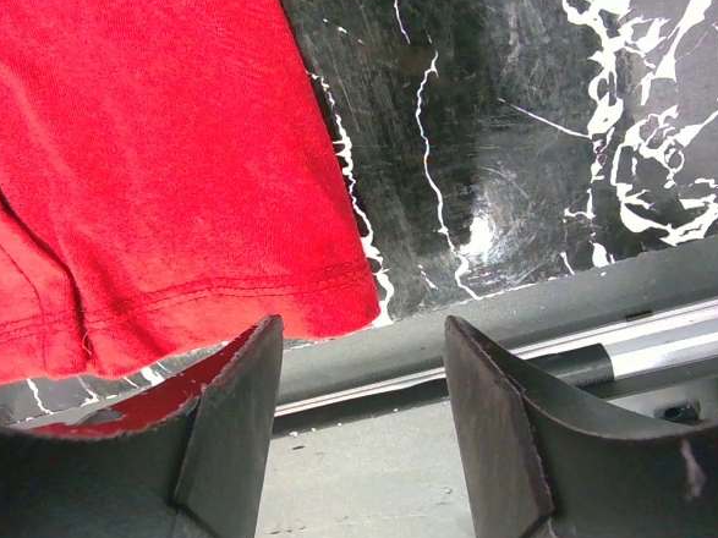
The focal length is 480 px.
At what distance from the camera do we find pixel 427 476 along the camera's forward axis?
0.741 feet

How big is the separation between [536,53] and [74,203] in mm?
159

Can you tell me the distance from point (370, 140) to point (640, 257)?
0.391 ft

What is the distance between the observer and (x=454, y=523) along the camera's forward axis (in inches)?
9.36

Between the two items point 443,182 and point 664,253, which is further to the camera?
point 664,253

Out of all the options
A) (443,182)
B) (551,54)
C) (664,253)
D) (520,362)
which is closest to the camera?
(520,362)

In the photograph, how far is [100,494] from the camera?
5.4 cm

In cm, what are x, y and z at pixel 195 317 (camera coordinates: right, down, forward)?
(-6.2, 1.8, 18.3)

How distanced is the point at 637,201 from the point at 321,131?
109 millimetres

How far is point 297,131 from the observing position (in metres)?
0.15

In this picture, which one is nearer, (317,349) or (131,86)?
(131,86)

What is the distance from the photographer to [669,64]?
0.459 feet

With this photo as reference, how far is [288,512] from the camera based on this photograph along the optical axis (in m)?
0.24

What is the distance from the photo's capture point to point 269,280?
0.17 metres

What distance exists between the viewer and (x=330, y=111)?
0.503 ft

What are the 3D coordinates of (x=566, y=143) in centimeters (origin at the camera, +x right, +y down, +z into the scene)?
(6.7, -4.1, 15.3)

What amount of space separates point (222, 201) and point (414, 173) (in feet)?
0.22

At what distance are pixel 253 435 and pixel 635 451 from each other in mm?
88

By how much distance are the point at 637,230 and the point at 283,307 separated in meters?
0.13

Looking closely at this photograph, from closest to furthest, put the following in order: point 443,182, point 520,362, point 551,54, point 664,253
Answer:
point 520,362
point 551,54
point 443,182
point 664,253

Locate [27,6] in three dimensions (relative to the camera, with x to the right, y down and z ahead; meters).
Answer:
(-0.097, -0.077, 0.140)

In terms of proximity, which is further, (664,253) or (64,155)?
(664,253)

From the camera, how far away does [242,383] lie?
0.10 meters
